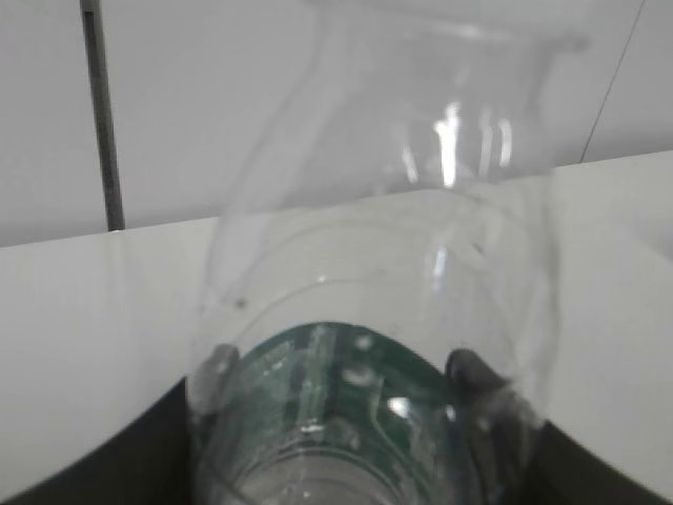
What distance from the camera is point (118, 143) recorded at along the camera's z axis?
263 mm

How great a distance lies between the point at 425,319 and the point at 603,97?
1.042 ft

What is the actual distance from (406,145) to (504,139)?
0.099m

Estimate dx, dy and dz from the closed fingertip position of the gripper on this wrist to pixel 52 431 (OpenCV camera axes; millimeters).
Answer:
(-98, 34, 55)

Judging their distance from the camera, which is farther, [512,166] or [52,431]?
[512,166]

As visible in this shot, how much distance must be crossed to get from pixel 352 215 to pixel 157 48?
0.144m

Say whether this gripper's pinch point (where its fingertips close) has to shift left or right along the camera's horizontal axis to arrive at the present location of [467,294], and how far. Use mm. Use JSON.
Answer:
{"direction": "right", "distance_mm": 67}

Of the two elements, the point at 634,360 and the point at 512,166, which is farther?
the point at 512,166

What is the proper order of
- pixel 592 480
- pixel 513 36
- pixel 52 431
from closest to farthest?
pixel 592 480 < pixel 52 431 < pixel 513 36

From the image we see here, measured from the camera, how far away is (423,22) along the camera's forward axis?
12.51 inches

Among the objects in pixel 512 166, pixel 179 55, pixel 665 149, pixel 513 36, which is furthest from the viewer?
pixel 665 149

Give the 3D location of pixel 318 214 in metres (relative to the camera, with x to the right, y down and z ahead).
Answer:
(-0.011, -0.013, 0.320)

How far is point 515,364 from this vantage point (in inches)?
9.32

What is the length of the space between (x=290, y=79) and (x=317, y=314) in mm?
136

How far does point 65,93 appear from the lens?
0.787ft

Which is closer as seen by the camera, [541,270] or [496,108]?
[541,270]

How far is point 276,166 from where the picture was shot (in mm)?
317

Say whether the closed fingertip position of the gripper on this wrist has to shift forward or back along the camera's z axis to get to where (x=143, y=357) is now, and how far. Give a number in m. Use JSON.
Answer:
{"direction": "forward", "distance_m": 0.087}

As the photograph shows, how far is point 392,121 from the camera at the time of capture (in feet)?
1.136

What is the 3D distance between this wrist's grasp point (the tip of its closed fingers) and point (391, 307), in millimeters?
134

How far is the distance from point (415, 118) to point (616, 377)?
20.1 cm

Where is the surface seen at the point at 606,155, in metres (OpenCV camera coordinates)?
(0.259, -0.077, 0.501)

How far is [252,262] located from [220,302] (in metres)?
0.035

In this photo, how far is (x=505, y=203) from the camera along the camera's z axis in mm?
374

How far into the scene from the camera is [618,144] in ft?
1.644

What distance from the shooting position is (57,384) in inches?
7.53

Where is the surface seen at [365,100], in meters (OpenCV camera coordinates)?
(0.018, -0.084, 0.325)
